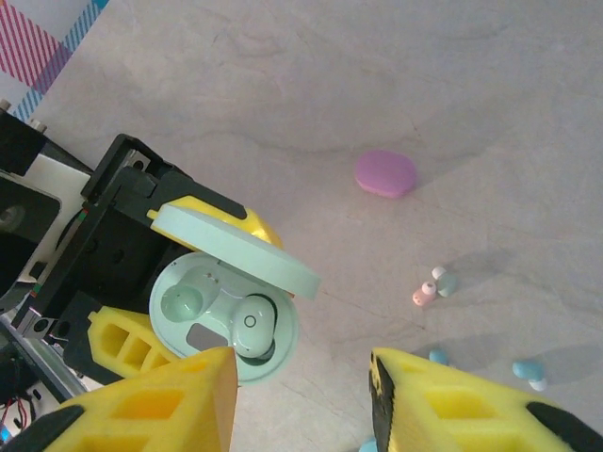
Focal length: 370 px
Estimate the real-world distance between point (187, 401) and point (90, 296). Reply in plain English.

The vector from point (187, 401) to point (90, 296) has a length of 104 mm.

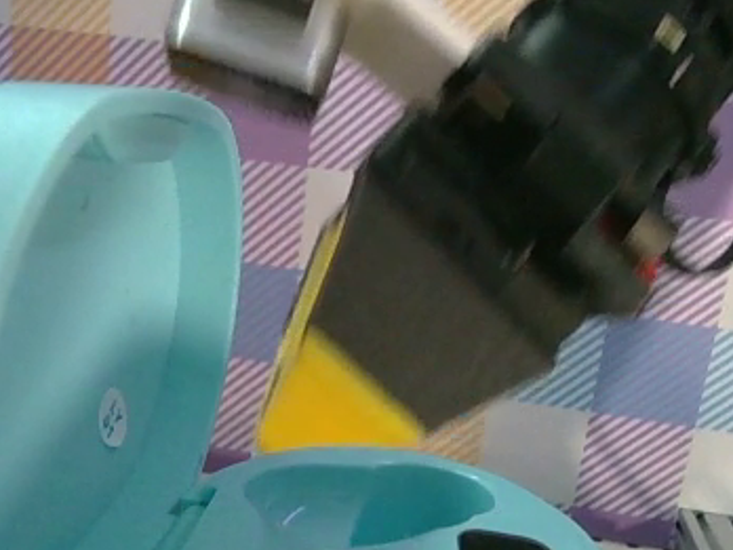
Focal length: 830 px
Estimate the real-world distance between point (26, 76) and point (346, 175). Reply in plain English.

The vector from point (26, 76) to point (346, 175) has a length of 287 mm.

